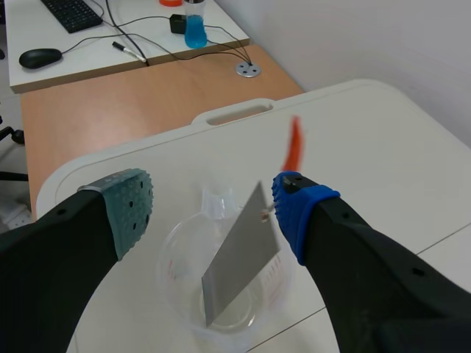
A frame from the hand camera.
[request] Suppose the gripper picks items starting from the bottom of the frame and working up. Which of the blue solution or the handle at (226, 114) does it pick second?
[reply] the blue solution
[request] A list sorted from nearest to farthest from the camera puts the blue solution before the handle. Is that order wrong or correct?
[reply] wrong
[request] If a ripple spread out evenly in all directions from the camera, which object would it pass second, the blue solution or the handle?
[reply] the blue solution
